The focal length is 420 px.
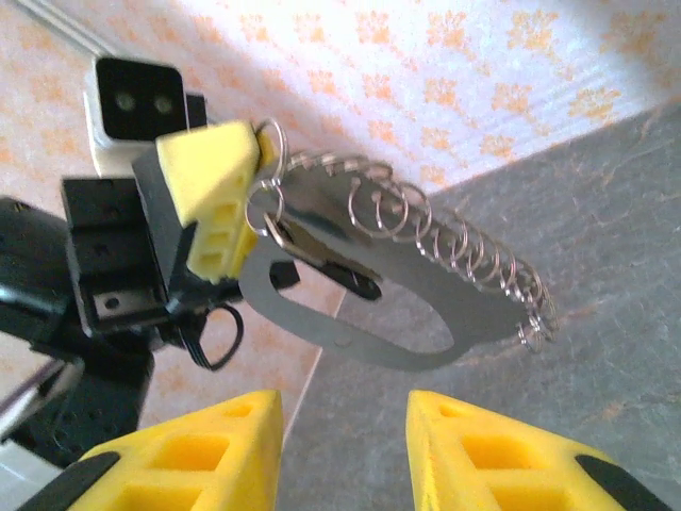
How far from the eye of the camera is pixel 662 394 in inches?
12.66

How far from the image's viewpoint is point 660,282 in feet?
1.200

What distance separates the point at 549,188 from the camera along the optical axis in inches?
21.20

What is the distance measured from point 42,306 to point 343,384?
52.6 centimetres

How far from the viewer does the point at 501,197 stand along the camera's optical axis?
61.0 centimetres

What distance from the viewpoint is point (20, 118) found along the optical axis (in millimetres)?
700

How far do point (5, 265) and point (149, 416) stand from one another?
0.596 meters

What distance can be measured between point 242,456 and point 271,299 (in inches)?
4.65

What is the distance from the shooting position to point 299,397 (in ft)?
2.886

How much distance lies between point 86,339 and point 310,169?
0.197m

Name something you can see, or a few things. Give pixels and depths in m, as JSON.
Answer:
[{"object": "key", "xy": [336, 268], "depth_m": 0.158}]

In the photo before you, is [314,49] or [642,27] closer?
[642,27]

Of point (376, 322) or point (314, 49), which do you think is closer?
point (314, 49)

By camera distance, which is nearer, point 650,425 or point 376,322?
point 650,425

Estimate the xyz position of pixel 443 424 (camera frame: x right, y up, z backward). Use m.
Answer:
(0.017, -0.030, -0.073)

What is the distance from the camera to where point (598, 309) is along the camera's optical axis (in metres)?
0.399

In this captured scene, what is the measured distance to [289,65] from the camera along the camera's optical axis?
25.38 inches

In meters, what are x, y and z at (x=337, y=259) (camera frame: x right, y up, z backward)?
(-0.003, -0.003, -0.160)
